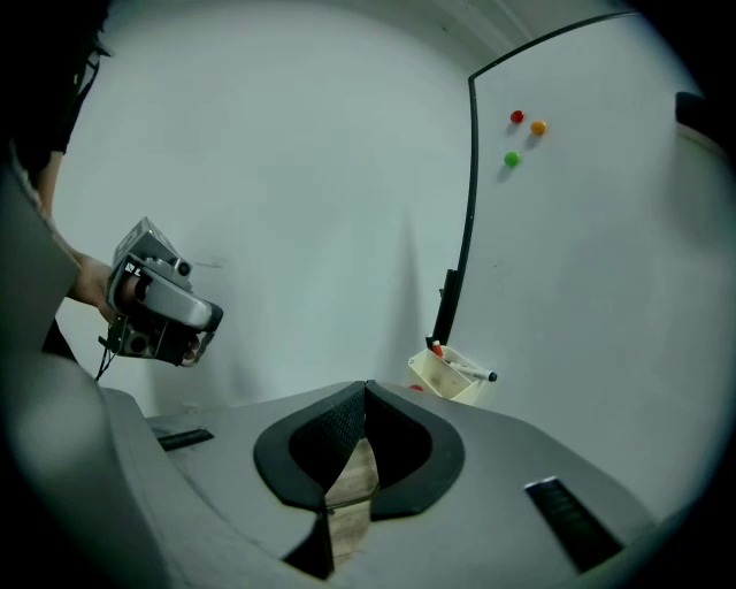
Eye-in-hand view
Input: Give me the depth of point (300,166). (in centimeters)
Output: 51.6 cm.
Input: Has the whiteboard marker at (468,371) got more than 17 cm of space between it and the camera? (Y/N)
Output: Y.
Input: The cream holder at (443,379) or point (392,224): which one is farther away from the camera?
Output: Point (392,224).
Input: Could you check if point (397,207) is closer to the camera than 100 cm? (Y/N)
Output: Y.
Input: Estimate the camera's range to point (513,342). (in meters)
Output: 0.223 m.
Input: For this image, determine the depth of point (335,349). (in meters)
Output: 0.715 m.
